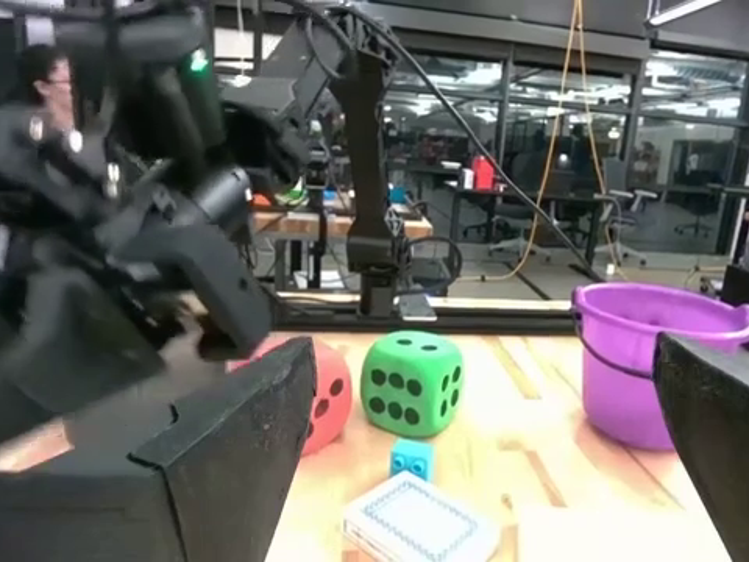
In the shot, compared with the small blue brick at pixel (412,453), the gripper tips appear higher.
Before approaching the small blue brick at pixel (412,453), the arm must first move 0.037 m to the left and 0.213 m down.
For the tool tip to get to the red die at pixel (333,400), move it 0.110 m to the left, 0.203 m down and 0.284 m forward.
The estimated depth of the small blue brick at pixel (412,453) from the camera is 0.396 m.
